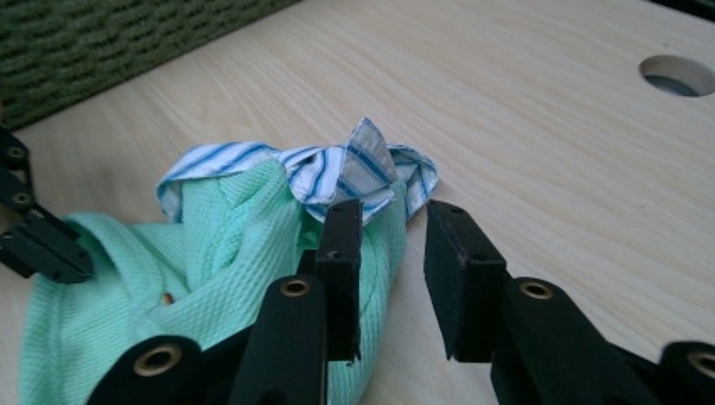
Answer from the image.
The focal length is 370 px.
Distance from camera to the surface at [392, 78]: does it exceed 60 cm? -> no
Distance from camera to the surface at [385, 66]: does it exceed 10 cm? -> yes
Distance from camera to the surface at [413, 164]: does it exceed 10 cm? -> yes
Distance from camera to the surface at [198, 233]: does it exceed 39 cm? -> no
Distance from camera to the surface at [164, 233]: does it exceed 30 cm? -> no
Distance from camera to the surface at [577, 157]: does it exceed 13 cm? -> yes
